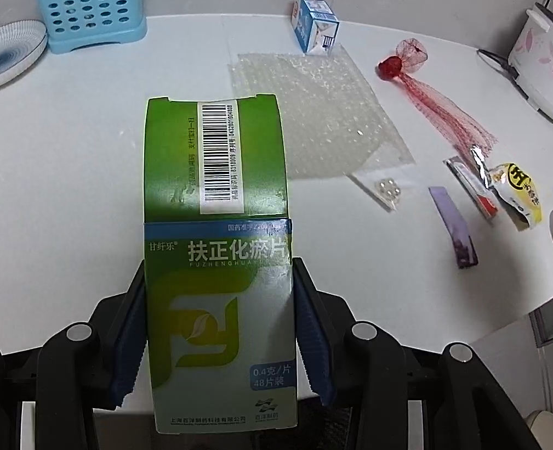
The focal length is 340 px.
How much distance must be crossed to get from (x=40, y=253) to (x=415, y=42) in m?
0.584

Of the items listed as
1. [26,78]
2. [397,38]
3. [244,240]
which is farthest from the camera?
[397,38]

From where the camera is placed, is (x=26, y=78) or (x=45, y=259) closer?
(x=45, y=259)

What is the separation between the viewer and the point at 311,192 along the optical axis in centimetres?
33.3

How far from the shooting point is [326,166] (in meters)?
0.352

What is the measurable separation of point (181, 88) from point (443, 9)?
0.564m

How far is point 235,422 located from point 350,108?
1.273ft

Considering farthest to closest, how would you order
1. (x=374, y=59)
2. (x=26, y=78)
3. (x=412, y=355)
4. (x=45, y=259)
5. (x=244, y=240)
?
1. (x=374, y=59)
2. (x=26, y=78)
3. (x=45, y=259)
4. (x=244, y=240)
5. (x=412, y=355)

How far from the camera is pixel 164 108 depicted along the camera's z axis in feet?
0.348

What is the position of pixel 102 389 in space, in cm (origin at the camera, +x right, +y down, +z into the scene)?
(-3.6, 3.8, 6.1)

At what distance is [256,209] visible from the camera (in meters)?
0.108

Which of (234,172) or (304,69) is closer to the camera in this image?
(234,172)

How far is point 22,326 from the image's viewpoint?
0.214m

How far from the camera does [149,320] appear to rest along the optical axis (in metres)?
0.097

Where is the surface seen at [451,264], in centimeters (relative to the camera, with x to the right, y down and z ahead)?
(18.7, 4.5, 32.3)

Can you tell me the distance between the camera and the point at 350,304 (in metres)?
0.284

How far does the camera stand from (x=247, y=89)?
0.390m

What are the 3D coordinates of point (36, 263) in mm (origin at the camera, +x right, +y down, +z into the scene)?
(-209, 40, 243)

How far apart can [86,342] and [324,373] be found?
2.24 inches

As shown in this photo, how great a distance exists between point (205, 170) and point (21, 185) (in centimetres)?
29.0

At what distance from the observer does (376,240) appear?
0.320 m

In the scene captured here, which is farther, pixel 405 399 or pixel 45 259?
pixel 45 259
